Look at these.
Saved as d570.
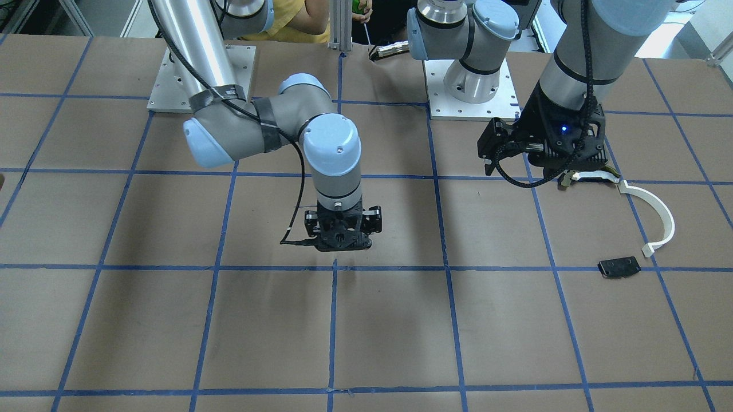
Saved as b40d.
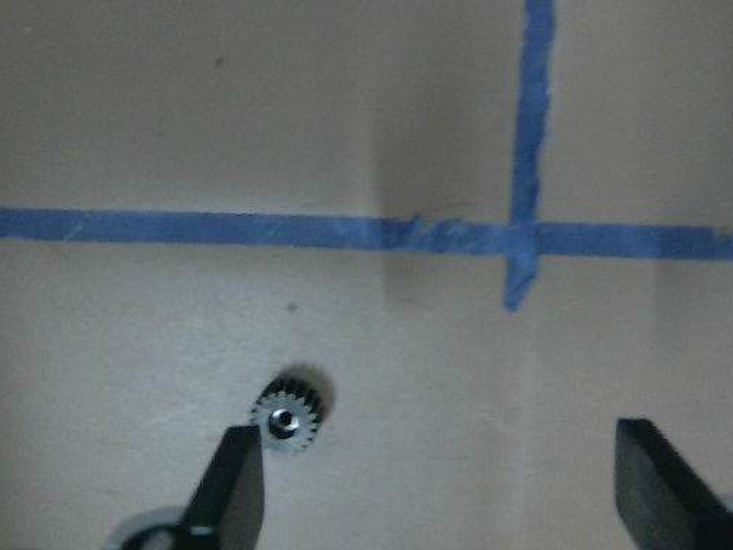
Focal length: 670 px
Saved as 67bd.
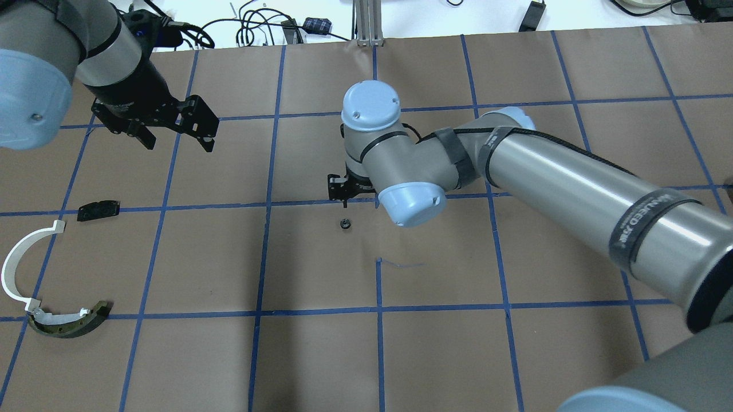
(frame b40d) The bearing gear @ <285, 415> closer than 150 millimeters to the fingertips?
Yes.
